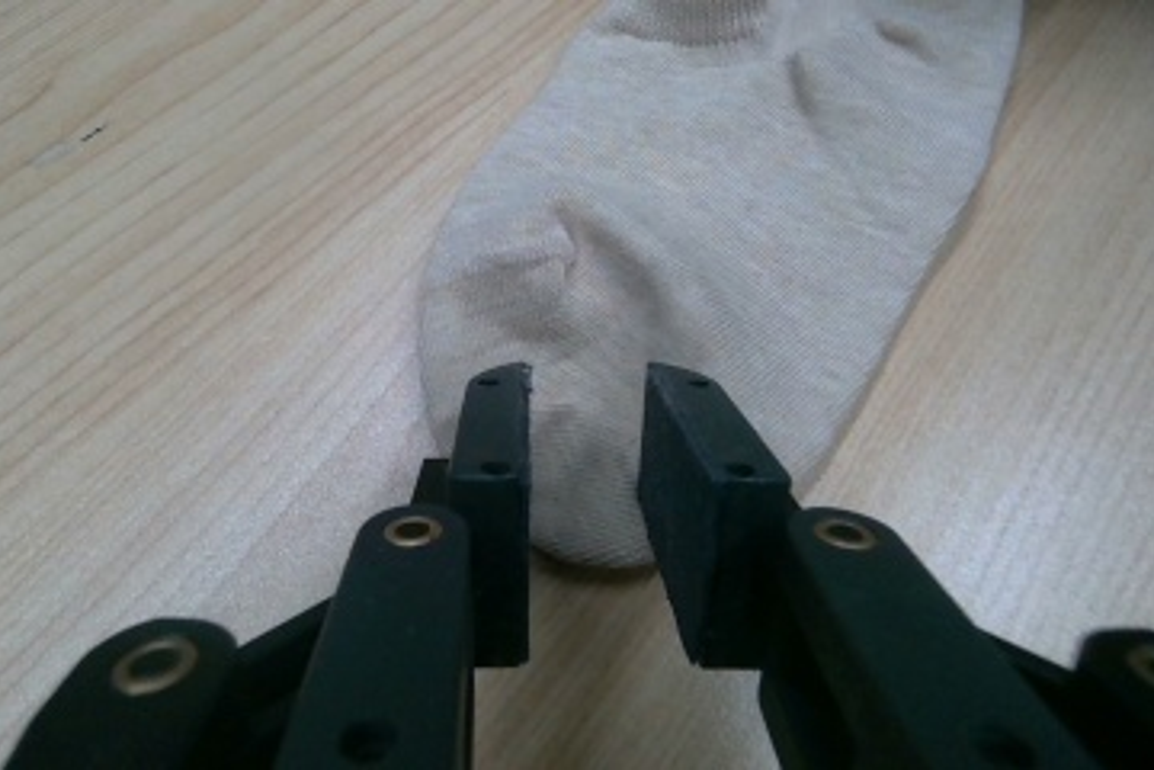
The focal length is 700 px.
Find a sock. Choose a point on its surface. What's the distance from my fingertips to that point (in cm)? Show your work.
Where the fingertips would meet: at (578, 431), depth: about 11.4 cm
Sock: at (710, 203), depth: about 12.2 cm
Forward = object depth - fingertip depth = 12.2 - 11.4 = 0.8 cm
Right of the fingertips: about 2.4 cm
Down from the fingertips: about -3.9 cm
Total distance = sqrt(forward^2 + right^2 + down^2) = sqrt(0.8^2 + 2.4^2 + (-3.9)^2) = 4.6 cm
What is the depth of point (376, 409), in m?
0.121
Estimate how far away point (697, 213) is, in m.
0.120
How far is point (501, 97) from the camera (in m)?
0.151
